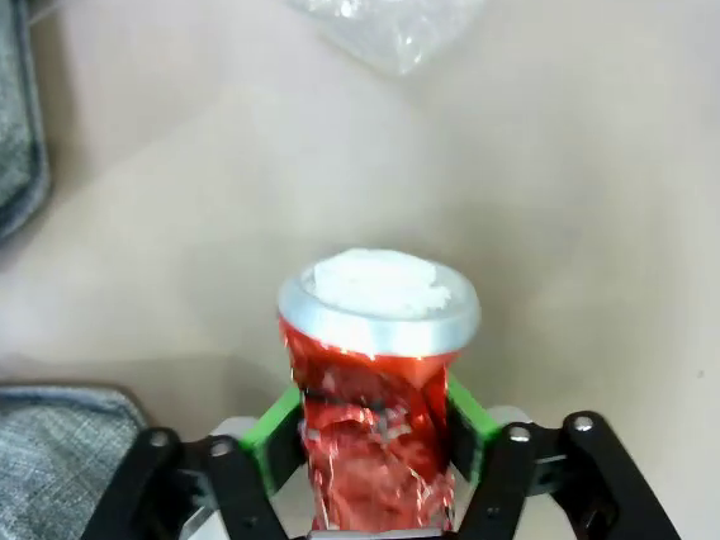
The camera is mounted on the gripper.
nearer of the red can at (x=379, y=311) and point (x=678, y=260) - The red can at (x=379, y=311).
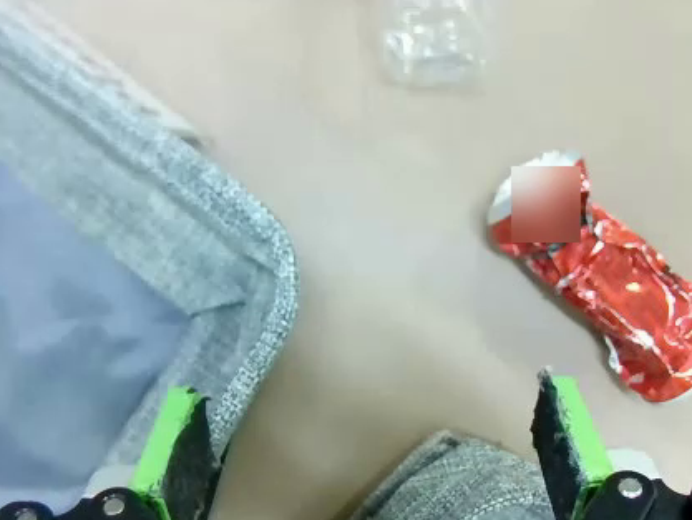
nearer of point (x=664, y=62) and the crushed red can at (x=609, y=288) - The crushed red can at (x=609, y=288).
